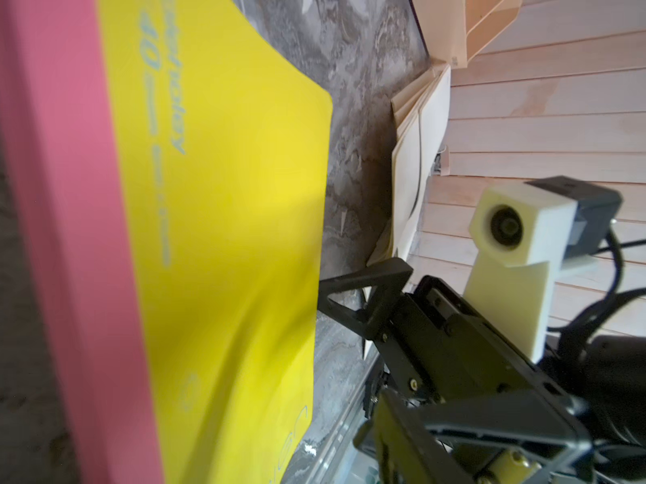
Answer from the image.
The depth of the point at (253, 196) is 10.4 cm.
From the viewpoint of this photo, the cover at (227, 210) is 9.2 cm away.
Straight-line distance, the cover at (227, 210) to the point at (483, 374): 14.5 cm.
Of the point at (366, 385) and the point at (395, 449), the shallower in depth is the point at (395, 449).
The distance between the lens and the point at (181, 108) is 6.8 cm.
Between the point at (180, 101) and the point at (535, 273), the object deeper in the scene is the point at (535, 273).
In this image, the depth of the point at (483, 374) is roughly 14.5 cm.
